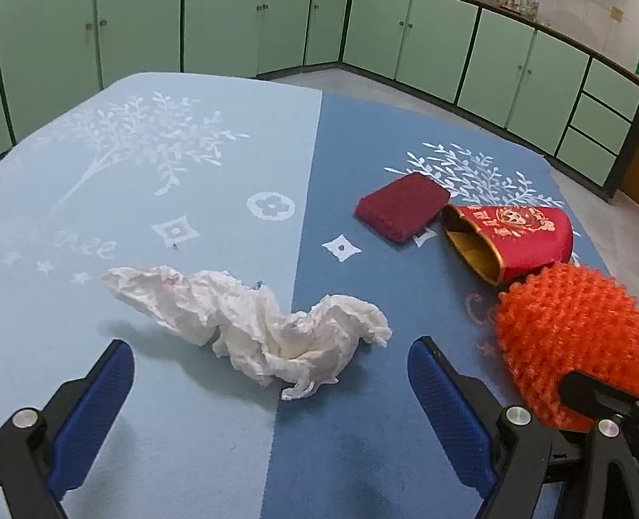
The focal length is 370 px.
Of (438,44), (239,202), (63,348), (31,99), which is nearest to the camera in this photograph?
(63,348)

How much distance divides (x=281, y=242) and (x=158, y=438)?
133 mm

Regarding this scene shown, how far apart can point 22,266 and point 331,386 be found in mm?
187

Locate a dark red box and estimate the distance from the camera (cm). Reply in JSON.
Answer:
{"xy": [401, 206], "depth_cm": 24.8}

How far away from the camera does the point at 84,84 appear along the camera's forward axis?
1137 mm

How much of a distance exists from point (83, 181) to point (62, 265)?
0.292 ft

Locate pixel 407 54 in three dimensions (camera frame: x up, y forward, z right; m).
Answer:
(1.325, 2.079, 0.624)

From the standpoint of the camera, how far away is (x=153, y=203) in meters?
0.224

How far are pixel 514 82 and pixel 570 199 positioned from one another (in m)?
0.759

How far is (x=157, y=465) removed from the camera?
11.5cm

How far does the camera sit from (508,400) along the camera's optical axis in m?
0.163

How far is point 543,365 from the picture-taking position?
15.2 centimetres

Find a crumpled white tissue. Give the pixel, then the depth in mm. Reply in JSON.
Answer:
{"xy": [259, 322], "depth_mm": 139}

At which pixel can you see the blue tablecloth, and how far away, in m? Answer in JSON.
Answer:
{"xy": [176, 488], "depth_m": 0.110}

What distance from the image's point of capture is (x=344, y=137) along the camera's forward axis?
0.342m

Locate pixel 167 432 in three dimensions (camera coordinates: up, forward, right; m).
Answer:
(-0.071, 0.125, -0.059)

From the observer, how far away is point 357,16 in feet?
6.965

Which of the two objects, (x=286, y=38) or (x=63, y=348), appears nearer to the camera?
(x=63, y=348)

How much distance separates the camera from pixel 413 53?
2.050 m

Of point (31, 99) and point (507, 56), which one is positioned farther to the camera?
point (507, 56)
